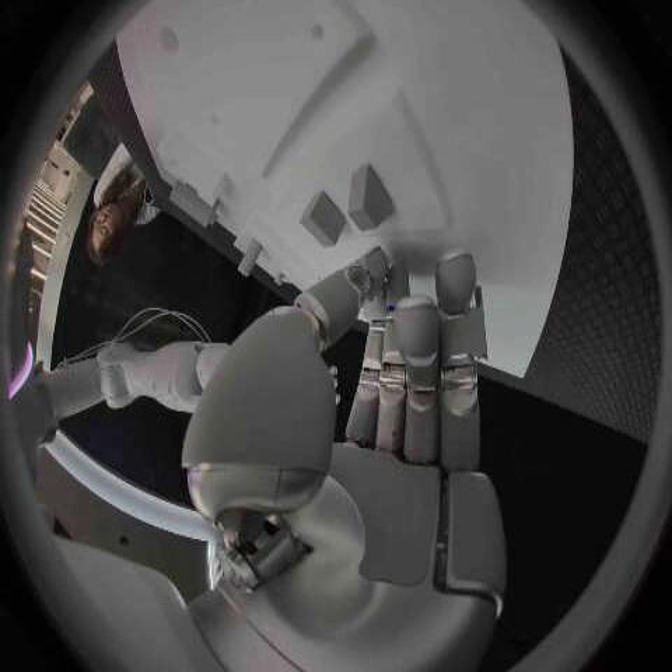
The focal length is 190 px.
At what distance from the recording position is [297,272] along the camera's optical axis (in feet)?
0.834

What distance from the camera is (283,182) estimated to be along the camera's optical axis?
0.111 meters

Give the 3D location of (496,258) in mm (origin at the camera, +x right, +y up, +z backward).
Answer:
(79, 31, -72)

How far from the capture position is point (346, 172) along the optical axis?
7.5cm

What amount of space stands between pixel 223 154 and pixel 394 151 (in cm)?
12.8

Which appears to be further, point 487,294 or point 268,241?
point 268,241

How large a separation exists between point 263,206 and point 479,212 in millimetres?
167

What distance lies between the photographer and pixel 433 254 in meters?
0.098

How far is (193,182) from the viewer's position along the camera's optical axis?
0.480ft

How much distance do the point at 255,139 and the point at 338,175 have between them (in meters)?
0.053

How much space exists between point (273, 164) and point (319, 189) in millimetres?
37

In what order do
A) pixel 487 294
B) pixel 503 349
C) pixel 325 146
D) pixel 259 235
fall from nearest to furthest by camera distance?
pixel 325 146 < pixel 487 294 < pixel 503 349 < pixel 259 235

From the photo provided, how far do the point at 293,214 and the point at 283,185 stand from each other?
27mm

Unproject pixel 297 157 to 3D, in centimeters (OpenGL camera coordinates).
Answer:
(-2.2, 7.9, -8.6)

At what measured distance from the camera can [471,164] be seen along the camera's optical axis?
4.8 centimetres

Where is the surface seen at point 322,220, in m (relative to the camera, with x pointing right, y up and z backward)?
(-0.008, 0.050, -0.095)

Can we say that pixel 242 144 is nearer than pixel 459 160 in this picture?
No

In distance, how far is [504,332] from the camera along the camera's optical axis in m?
0.111

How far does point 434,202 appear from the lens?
0.208ft

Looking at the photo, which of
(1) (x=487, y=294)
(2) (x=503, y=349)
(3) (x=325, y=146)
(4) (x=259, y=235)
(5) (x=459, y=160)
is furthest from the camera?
(4) (x=259, y=235)

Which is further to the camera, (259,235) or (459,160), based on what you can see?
(259,235)

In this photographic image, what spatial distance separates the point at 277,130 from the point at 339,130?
0.032 meters

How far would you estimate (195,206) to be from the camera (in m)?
0.172
